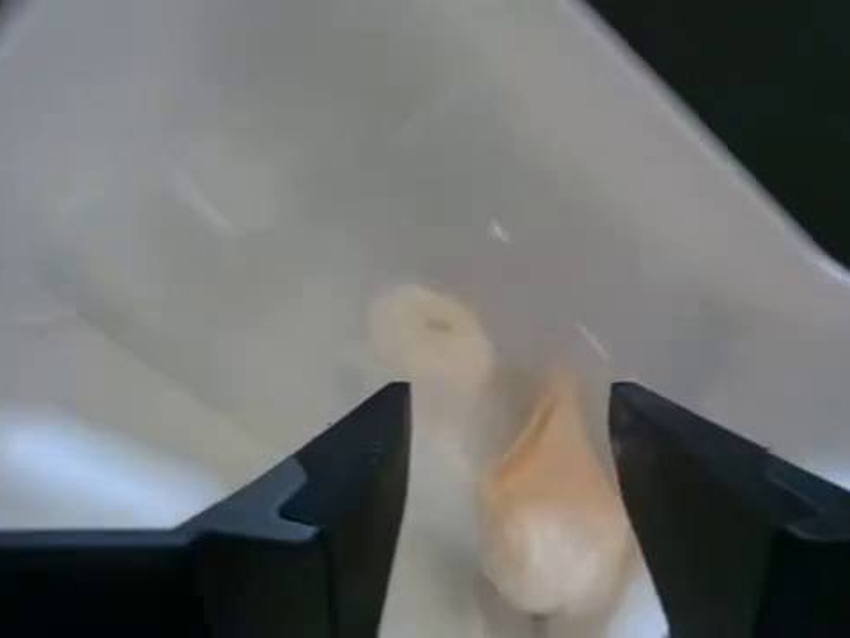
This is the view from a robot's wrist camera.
What translation, sideways and vertical only, points the jaws at the garlic bulb at <556, 525>? Tell me briefly.
Approximately 17 millimeters right and 75 millimeters down.

If the hand keeps moving straight where it points, how far until the fingertips are level with the garlic bulb at <556, 525>? Tell me briefly.
Around 59 millimeters forward.

